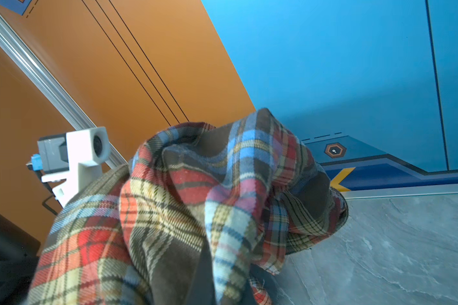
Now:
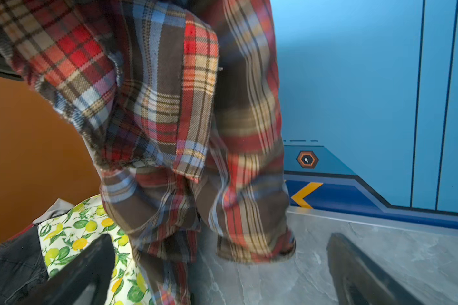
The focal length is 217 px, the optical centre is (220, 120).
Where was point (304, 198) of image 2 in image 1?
[340, 183]
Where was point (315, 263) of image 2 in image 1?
[367, 249]
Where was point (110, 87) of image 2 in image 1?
moved
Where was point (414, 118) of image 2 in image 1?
[435, 91]
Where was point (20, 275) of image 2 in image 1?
out of view
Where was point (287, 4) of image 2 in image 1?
[280, 17]
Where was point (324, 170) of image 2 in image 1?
[353, 156]
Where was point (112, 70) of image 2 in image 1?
moved
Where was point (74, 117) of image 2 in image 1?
moved
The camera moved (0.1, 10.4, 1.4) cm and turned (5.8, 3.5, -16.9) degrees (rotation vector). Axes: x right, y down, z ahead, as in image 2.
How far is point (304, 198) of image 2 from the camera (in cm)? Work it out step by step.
Same point in image 1: (340, 183)
Lens distortion: small, but non-square pixels can throw off triangulation
Estimated depth: about 53.7 cm
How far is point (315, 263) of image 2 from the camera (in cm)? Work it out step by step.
Same point in image 1: (367, 249)
Lens distortion: small, but non-square pixels can throw off triangulation
Estimated depth: about 39.3 cm
